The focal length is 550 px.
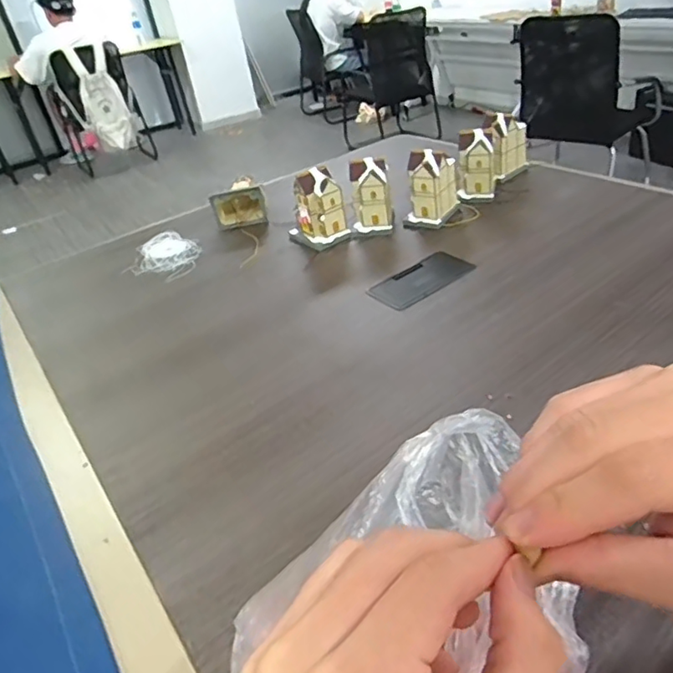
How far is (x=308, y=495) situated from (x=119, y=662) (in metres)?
0.186

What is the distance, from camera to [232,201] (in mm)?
1172

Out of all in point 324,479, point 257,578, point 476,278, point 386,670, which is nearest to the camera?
point 386,670

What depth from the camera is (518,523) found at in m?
0.185

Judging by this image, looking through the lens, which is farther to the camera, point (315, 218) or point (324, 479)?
point (315, 218)

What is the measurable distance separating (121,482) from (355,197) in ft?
1.968

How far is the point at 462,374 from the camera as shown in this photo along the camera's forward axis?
65.0 cm

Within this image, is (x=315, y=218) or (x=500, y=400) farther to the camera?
(x=315, y=218)

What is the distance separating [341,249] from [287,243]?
0.107 metres

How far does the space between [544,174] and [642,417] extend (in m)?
1.074

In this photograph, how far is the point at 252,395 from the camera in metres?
0.692

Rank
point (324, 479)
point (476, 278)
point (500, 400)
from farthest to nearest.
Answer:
point (476, 278) > point (500, 400) > point (324, 479)

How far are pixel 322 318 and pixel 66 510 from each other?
1.299 ft

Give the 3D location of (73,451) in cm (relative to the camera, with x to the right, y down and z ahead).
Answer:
(-28.6, 12.3, 64.6)

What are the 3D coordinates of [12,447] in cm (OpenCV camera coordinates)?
(-36.1, 12.2, 66.7)

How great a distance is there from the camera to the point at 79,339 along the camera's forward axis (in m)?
0.845

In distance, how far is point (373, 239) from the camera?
0.996 m

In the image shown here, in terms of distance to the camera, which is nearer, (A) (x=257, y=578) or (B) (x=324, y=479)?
(A) (x=257, y=578)

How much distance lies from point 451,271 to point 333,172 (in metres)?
0.281

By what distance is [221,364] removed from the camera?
750 millimetres

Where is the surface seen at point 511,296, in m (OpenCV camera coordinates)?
(0.247, -0.057, 0.765)

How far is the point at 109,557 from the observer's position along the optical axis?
0.526 m

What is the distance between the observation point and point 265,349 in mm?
774
